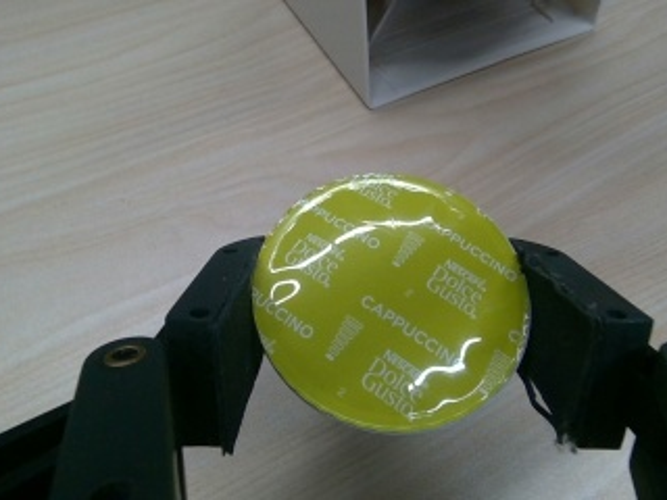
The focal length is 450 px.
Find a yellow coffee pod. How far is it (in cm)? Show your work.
Pixel: (392, 296)
Opposite edges: (253, 304), (528, 304)
Apparent size = 528 - 253 = 275 px
Physical size ~ 5.1 cm
Depth = focal length * physical size / apparent size = 450 * 5.1 / 275 = 8.3 cm
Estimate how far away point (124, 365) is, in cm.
6.5
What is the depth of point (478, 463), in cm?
13.2
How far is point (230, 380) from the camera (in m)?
0.074
